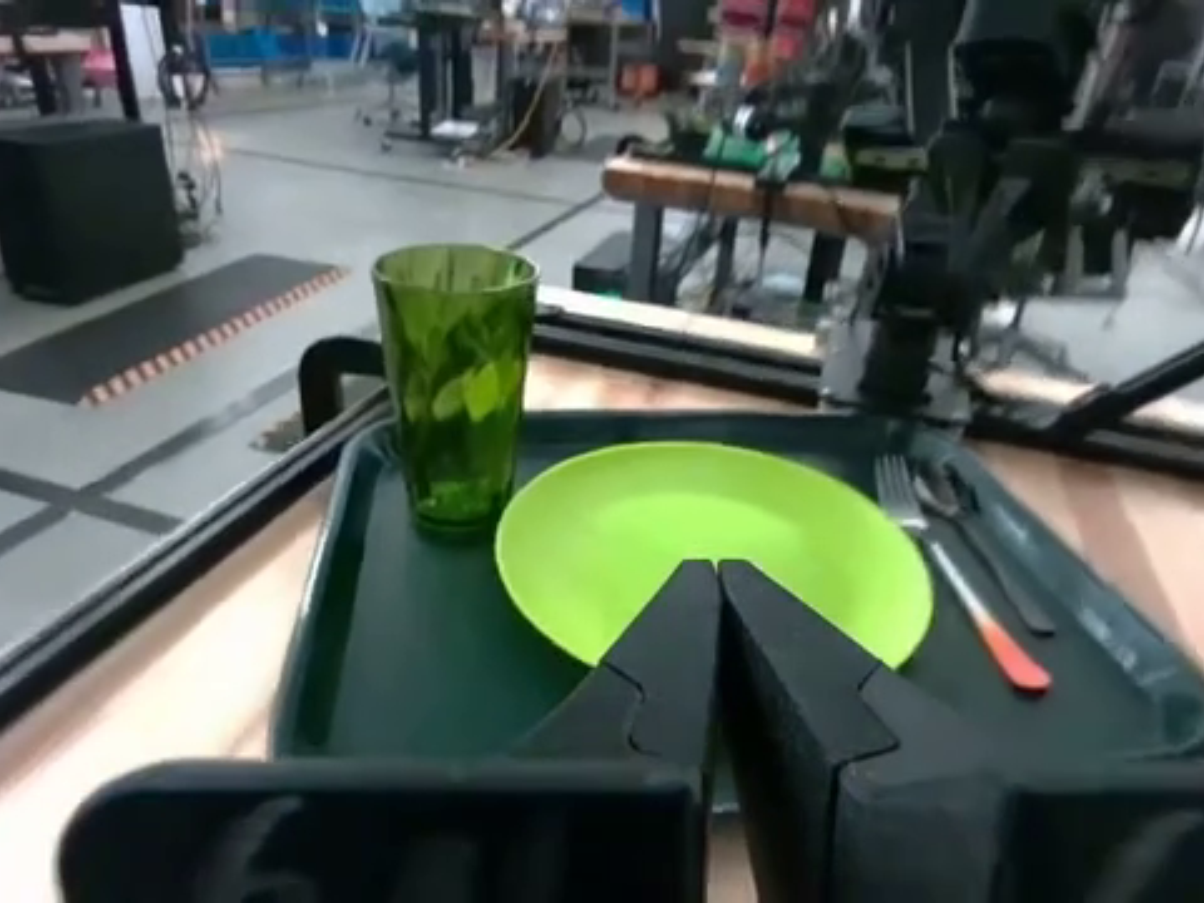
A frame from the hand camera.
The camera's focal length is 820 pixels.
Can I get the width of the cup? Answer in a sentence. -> A gripper closing on the cup needs an opening of about 2.8 inches.
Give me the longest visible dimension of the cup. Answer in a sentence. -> At its longest, the cup measures roughly 6.7 inches.
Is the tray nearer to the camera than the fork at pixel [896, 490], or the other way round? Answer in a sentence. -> In the comparison between the fork at pixel [896, 490] and the tray, the closer to the camera is the tray.
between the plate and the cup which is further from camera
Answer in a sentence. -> Of the plate and the cup, the more remote from the camera is the plate.
